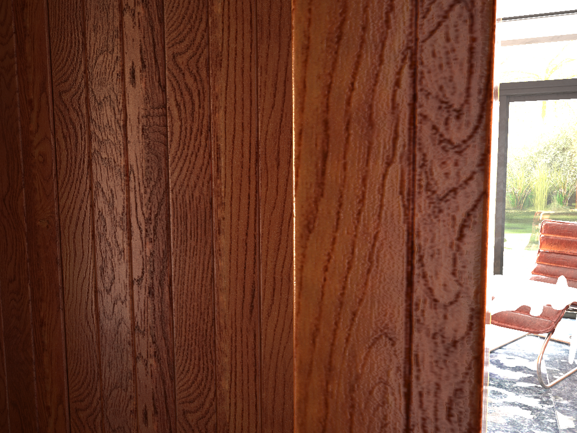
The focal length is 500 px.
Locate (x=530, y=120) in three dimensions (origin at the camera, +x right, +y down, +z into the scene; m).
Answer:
(2.10, -0.83, 4.33)

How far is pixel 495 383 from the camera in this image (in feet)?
10.0

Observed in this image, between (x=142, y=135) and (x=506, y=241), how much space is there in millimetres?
4059

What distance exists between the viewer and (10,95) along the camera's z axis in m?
1.35

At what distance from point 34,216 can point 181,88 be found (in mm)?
577

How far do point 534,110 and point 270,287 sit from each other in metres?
4.02

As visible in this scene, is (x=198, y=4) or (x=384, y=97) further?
(x=198, y=4)

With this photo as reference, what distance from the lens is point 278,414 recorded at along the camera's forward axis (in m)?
1.12

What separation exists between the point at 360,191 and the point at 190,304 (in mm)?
876

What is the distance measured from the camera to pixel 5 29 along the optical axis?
133 centimetres

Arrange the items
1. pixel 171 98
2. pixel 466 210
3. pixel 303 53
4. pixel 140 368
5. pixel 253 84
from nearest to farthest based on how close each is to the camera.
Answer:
pixel 466 210
pixel 303 53
pixel 253 84
pixel 171 98
pixel 140 368

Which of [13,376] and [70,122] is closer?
[70,122]

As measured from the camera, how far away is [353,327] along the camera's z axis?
1.33 feet

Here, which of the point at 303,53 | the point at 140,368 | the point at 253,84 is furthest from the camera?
the point at 140,368

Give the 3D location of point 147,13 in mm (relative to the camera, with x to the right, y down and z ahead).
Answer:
(-325, -469, 1154)

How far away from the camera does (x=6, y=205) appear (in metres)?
1.40

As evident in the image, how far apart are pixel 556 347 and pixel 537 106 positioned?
6.61 feet

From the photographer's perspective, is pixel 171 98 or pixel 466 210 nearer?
pixel 466 210

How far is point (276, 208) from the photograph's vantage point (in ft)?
3.53

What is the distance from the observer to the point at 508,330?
13.2 feet

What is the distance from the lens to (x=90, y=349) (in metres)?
1.32

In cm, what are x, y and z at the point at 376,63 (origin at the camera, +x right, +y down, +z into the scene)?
(7, -12, 38)

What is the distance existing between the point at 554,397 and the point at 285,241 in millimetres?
2543
